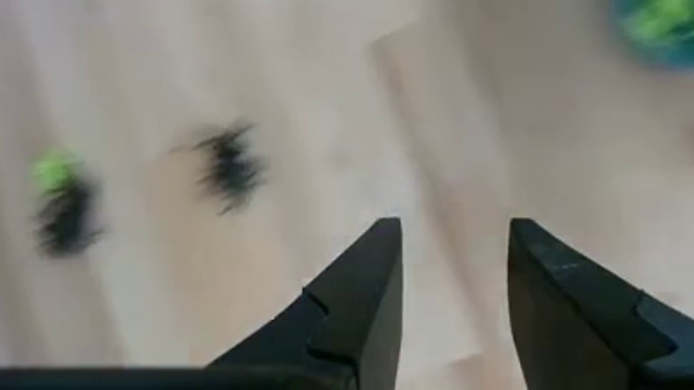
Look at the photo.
I'd like the distance from the camera to the spot at pixel (x=550, y=218).
(a) 13.0 cm
(b) 25.0 cm
(b) 25.0 cm
Compare the depth of the spot at pixel (x=450, y=20) and the spot at pixel (x=361, y=317); which is closer to the camera?
(a) the spot at pixel (x=361, y=317)
(b) the spot at pixel (x=450, y=20)
(a) the spot at pixel (x=361, y=317)
At what distance from the camera does the spot at pixel (x=680, y=220) appear?
(a) 4.6 cm
(b) 23.4 cm
(c) 13.6 cm
(d) 7.9 cm
(b) 23.4 cm
The spot at pixel (x=266, y=348) — depth?
(a) 2.0 cm
(b) 6.4 cm
(c) 3.6 cm
(d) 1.1 cm
(b) 6.4 cm
So how far away from us is the spot at pixel (x=37, y=109) in this picture?
(a) 64.7 cm
(b) 46.0 cm
(c) 32.8 cm
(c) 32.8 cm
Along the viewing direction, how far away is the spot at pixel (x=122, y=199)?
(a) 31.4 cm
(b) 61.5 cm
(a) 31.4 cm
I'm wondering how far the spot at pixel (x=122, y=199) is from the spot at pixel (x=680, y=220).
(a) 51.8 cm
(b) 27.3 cm
(c) 186.0 cm
(d) 98.1 cm
(b) 27.3 cm
